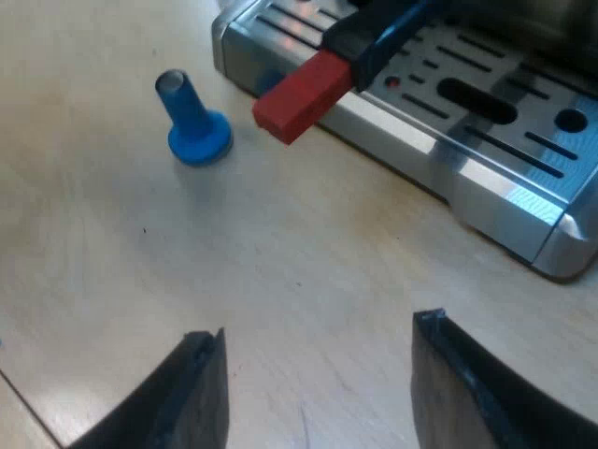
which one closer to camera, the spot at (506, 425) or the spot at (508, 337)? The spot at (506, 425)
What is the depth value of the spot at (435, 227)? Roughly is fine. About 16 inches
Pick the nearer of the spot at (114, 217) and the spot at (384, 298). The spot at (384, 298)
Under 40 inches from the camera, the spot at (45, 286)? Write 1 for yes and 0 for no. 1
What's the distance from my viewpoint to the spot at (465, 50)? Roughly is fine. About 15 inches
How far would I have to move to get from the spot at (508, 337) to the spot at (384, 298) in a straight line? Roughly is fine. About 3 inches
